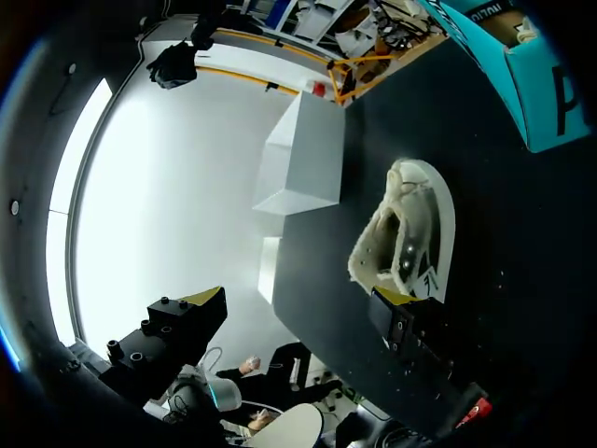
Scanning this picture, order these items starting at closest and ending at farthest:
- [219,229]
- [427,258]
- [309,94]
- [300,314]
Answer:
[427,258] → [309,94] → [300,314] → [219,229]

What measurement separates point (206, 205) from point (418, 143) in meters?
1.48

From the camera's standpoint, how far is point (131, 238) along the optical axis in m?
1.14

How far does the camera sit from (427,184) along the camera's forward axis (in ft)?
0.67

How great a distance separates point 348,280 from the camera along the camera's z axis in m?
0.39

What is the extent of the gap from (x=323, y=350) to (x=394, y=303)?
424 millimetres

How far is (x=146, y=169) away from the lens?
4.027 ft

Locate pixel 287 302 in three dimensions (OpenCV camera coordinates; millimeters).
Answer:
(-41, 282, 646)

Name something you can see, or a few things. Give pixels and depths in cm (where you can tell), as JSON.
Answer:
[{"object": "teal shoebox", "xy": [527, 84]}, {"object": "shoe", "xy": [410, 233], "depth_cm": 18.5}]

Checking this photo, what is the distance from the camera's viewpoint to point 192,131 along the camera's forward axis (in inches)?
55.31

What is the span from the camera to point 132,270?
1121mm

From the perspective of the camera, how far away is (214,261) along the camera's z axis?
141.2 cm

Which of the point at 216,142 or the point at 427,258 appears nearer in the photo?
the point at 427,258

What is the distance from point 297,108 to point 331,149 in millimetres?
177

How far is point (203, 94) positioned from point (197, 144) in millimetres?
589

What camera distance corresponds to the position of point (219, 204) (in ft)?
4.81

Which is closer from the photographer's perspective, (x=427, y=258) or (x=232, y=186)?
(x=427, y=258)

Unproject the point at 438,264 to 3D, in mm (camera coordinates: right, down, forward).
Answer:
(163, 50, 185)
